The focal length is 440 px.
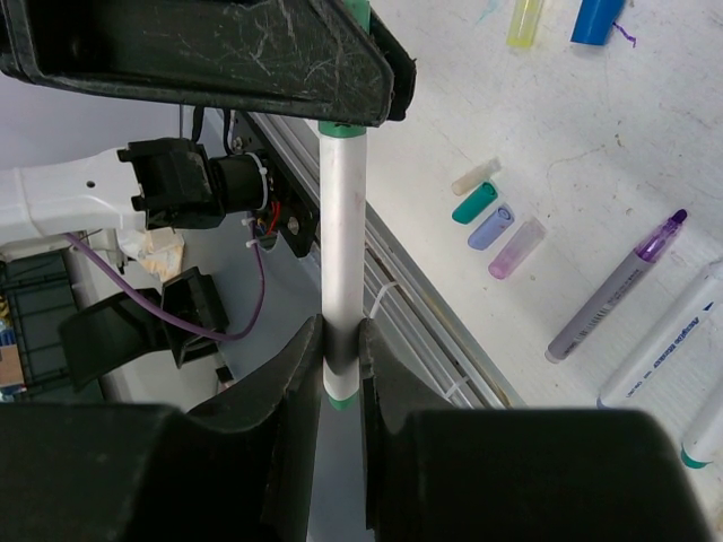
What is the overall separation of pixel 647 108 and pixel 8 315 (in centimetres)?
287.2

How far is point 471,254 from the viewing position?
29.5cm

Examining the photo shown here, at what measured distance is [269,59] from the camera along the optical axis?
0.326ft

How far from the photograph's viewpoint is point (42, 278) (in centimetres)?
243.4

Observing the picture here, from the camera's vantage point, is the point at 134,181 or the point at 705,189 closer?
the point at 705,189

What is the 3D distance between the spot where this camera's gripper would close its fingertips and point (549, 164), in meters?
0.158

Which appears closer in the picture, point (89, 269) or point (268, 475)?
point (268, 475)

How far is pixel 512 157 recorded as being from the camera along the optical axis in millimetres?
253

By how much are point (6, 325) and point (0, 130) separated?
2160 mm

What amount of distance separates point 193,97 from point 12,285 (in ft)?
9.557

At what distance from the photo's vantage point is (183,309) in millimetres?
799

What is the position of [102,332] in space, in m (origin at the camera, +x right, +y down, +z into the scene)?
(-1.169, 0.247, 1.976)

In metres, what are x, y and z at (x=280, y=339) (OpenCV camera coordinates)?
(-0.111, 0.084, 0.604)

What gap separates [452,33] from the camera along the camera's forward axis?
267 mm

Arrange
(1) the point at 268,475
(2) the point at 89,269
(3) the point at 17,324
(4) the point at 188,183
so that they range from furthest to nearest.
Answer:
1. (2) the point at 89,269
2. (3) the point at 17,324
3. (4) the point at 188,183
4. (1) the point at 268,475

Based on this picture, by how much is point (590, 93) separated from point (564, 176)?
0.136ft

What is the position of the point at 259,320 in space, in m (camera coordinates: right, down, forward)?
(-0.151, 0.063, 0.653)

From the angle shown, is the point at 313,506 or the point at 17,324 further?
the point at 17,324

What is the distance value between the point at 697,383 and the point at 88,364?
213.0 centimetres

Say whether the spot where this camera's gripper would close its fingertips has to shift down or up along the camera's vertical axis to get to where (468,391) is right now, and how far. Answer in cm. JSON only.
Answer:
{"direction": "down", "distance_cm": 7.0}

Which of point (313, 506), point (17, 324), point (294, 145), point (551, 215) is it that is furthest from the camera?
point (17, 324)

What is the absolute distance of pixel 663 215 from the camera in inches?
7.79

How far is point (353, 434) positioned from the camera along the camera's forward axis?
49.7 cm

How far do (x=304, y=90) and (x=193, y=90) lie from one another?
1.02 inches

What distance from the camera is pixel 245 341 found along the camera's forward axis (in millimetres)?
724

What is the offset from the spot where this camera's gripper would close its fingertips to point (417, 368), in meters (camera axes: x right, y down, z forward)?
(0.054, 0.061, 0.228)

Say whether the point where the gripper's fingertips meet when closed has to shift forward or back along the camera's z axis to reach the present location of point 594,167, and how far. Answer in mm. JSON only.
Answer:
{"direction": "forward", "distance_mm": 68}
